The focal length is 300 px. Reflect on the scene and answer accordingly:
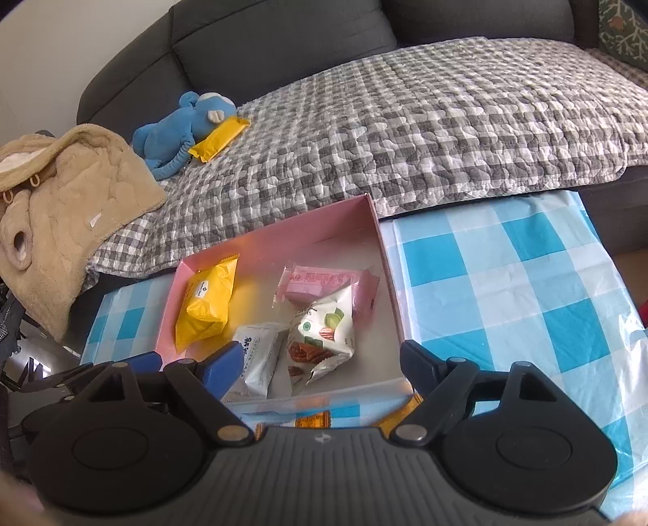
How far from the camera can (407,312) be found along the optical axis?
0.257 m

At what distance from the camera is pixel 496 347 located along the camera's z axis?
0.206 meters

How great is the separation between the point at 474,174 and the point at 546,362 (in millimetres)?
205

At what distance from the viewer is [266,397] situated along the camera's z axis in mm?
244

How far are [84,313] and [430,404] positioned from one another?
0.898 m

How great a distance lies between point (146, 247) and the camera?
0.472 meters

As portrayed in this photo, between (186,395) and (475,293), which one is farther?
(475,293)

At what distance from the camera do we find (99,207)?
1.848 feet

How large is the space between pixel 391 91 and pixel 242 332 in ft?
1.295

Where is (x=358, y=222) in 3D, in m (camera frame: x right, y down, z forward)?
(0.041, -0.057, 0.326)

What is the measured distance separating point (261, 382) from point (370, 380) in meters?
0.096

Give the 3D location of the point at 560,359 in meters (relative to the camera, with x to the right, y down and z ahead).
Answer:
(0.189, 0.067, 0.175)

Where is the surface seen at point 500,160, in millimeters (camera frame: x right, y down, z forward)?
(198, -127, 272)

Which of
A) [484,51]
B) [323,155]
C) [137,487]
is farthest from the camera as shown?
[484,51]

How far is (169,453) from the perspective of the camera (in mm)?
43

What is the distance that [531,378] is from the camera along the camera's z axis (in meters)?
0.074

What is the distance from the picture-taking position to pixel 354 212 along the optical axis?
12.48 inches

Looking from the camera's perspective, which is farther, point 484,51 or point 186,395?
point 484,51

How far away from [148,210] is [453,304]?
0.567m

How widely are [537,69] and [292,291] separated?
0.544 meters

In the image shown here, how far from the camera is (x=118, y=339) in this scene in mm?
397

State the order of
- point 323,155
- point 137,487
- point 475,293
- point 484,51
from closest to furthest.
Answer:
point 137,487 → point 475,293 → point 323,155 → point 484,51

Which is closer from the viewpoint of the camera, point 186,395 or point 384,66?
point 186,395
